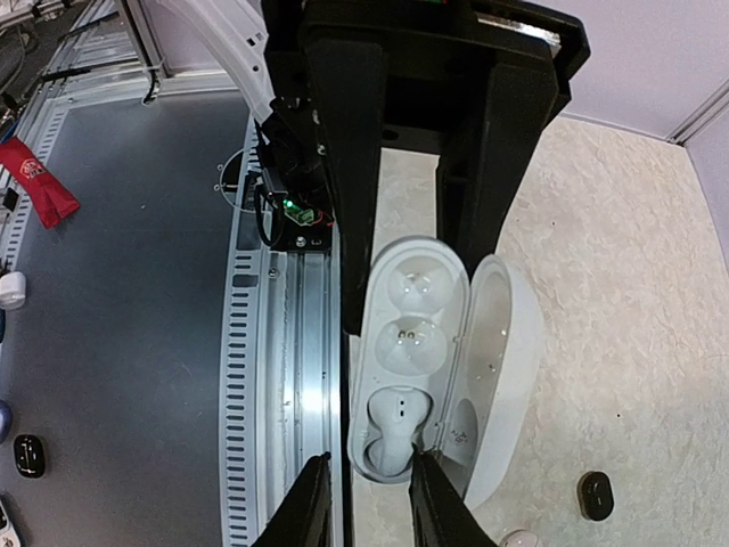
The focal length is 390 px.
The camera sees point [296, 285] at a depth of 0.42 m.
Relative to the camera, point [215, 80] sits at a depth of 0.51 m.
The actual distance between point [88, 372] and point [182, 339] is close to 0.13 m.
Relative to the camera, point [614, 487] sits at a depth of 0.38 m.
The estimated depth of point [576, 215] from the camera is 0.50 m.
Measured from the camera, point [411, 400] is 0.09 m away.
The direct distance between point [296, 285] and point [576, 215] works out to 0.40 m.
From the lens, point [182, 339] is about 0.39 m away.
